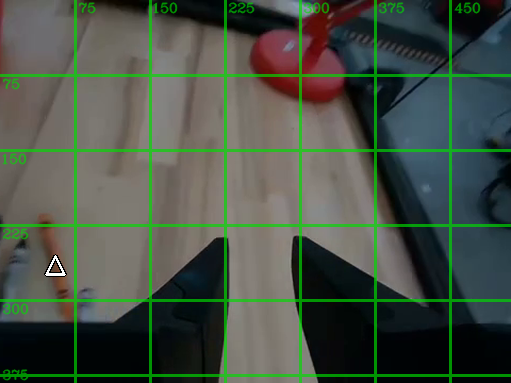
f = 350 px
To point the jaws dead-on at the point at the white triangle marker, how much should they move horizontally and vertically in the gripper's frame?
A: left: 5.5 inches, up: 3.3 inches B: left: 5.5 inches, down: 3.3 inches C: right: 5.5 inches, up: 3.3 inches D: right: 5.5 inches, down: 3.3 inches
B
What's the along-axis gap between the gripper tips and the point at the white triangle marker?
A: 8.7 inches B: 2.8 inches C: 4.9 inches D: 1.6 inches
C
